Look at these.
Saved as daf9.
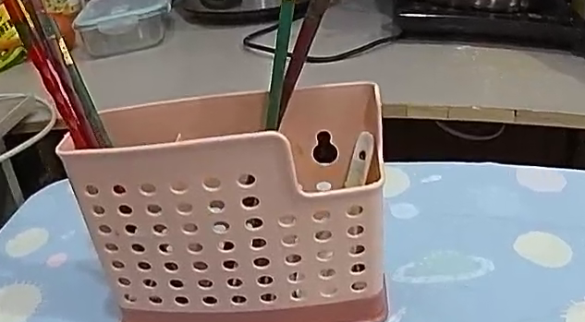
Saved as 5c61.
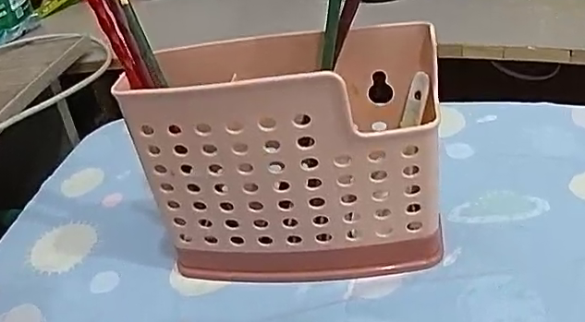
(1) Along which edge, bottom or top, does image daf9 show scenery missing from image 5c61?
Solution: top
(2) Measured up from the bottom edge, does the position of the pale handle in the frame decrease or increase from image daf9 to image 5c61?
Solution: increase
